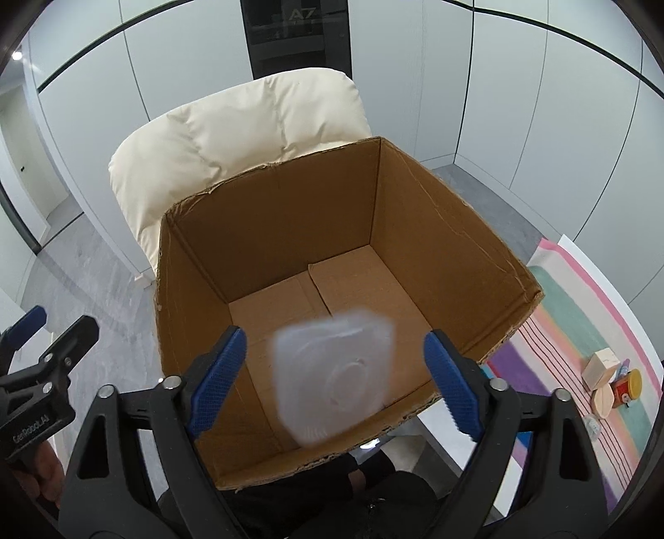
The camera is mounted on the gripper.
Q: What's the as-the-crow-flies distance from the surface at (x=142, y=298) to the surface at (x=360, y=69)? A rough figure will do. Answer in a sentence.
A: The straight-line distance between the surface at (x=142, y=298) and the surface at (x=360, y=69) is 55 inches.
Q: Note to self: check how much farther the surface at (x=142, y=298) is from the camera than the surface at (x=515, y=340). A rough figure will do. Answer in a sentence.
A: With the surface at (x=515, y=340) set to zero depth, the surface at (x=142, y=298) sits at 26 inches.
Q: Between the surface at (x=275, y=140) and the surface at (x=254, y=213), which is at greater depth? Answer in a sentence.
A: Of the surface at (x=275, y=140) and the surface at (x=254, y=213), the one with the larger depth is the surface at (x=275, y=140).
